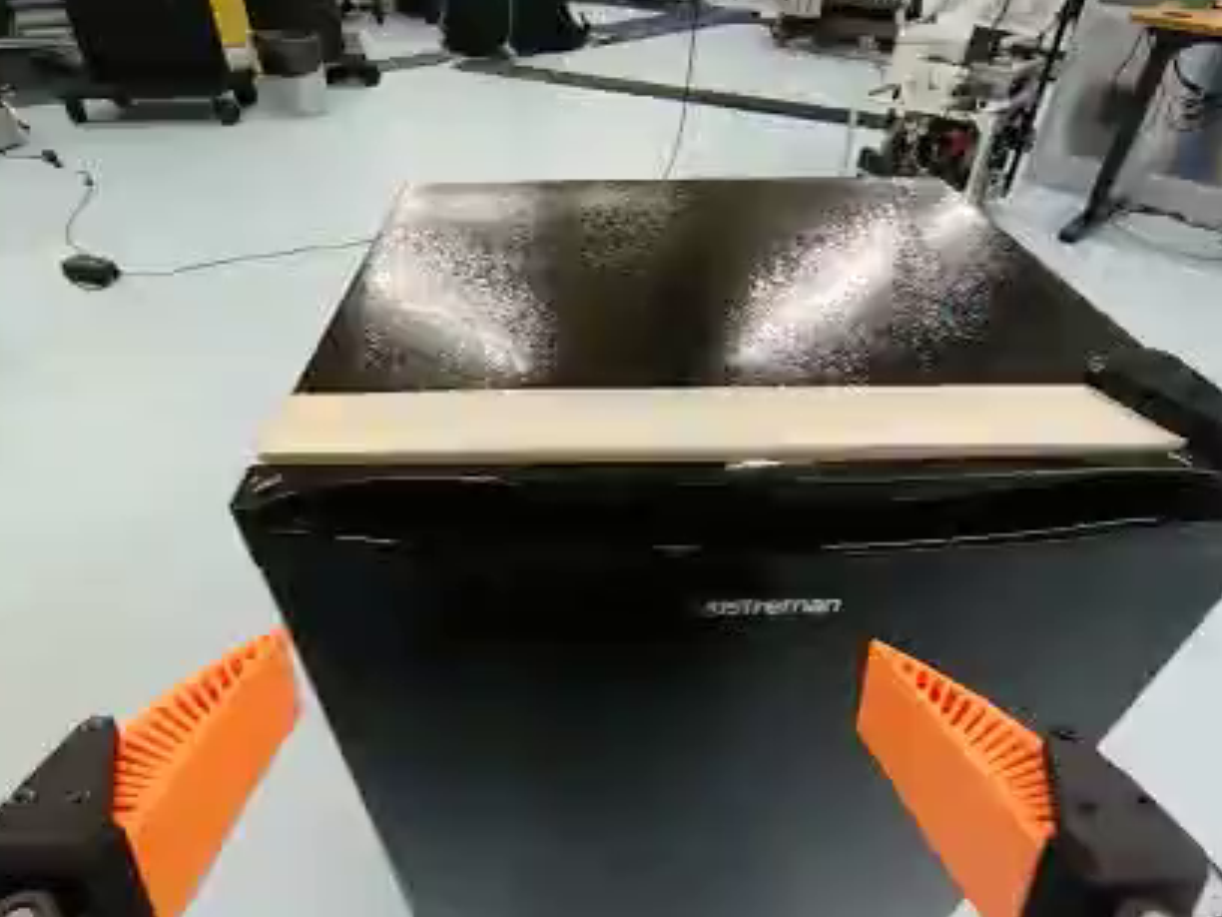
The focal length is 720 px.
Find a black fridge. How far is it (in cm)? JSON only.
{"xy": [588, 663], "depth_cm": 37.6}
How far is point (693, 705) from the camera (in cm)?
40.2
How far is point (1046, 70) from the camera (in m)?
2.573
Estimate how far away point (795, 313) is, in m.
0.444
